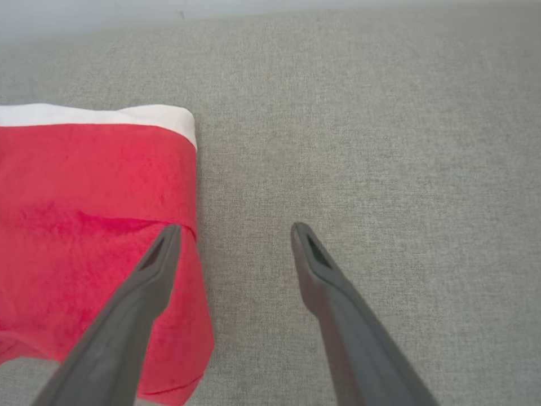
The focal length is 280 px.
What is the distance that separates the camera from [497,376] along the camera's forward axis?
0.152 m

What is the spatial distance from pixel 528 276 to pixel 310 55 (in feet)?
0.707

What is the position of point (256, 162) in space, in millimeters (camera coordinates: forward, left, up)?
(198, 10, 29)

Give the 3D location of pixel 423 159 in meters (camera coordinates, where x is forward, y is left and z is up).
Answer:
(0.194, -0.102, 0.028)

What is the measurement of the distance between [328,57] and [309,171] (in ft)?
0.347

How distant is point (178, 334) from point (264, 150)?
0.133 meters

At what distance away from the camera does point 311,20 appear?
0.258 metres

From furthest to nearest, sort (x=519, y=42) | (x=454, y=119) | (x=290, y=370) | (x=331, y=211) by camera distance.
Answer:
(x=519, y=42) → (x=454, y=119) → (x=331, y=211) → (x=290, y=370)

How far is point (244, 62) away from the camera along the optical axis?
0.783 ft

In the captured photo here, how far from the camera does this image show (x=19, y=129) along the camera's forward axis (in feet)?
0.517

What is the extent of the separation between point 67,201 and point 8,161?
0.175 feet

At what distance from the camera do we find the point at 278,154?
0.200 meters

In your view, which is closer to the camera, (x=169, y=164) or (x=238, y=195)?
(x=169, y=164)

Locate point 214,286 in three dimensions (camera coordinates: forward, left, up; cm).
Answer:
(17.0, 3.5, -5.3)

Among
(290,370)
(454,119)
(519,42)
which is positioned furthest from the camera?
(519,42)

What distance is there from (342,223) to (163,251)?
0.405ft

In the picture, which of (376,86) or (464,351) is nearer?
(464,351)

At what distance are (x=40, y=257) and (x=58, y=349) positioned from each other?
5.0 cm

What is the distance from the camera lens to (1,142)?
155 millimetres

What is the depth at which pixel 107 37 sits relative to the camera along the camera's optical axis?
268mm

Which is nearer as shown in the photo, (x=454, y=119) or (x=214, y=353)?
(x=214, y=353)

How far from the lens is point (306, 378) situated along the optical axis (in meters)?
0.154

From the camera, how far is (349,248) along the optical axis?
17.5cm
